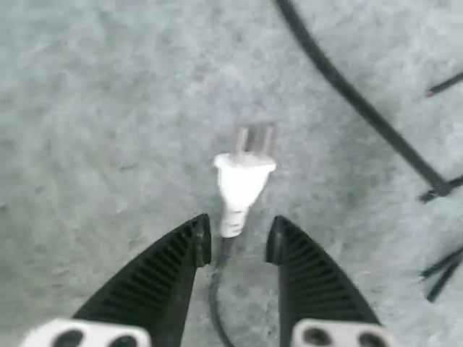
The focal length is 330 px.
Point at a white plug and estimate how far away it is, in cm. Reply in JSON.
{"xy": [244, 170], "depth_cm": 13.7}
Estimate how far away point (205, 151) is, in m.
0.143
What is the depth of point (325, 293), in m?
0.088
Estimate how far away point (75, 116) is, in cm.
12.9
